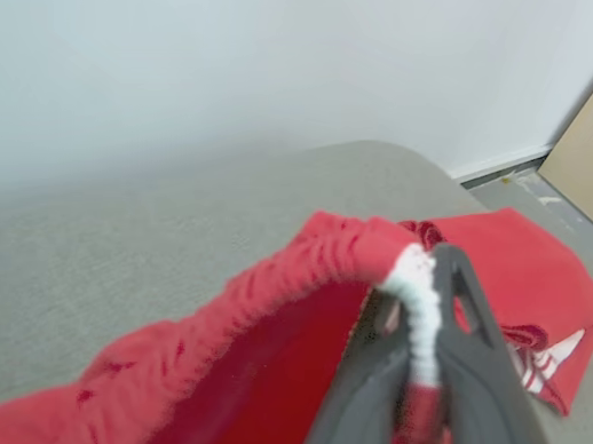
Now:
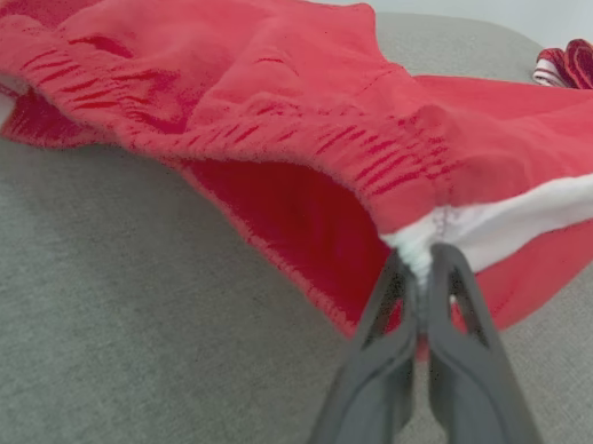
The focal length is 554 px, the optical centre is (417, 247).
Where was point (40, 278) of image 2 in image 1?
out of view
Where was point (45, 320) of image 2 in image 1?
out of view
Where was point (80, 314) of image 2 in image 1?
out of view
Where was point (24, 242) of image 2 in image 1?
out of view
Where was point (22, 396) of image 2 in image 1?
out of view
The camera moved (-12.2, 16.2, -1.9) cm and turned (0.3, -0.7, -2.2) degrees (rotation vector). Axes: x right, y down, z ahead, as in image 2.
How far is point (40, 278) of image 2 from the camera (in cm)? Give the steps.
In image 1: out of view, so can't triangulate
Depth by eye ≈ 15.2 cm
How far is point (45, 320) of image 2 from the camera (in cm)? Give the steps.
In image 1: out of view, so can't triangulate
Depth by eye ≈ 14.4 cm
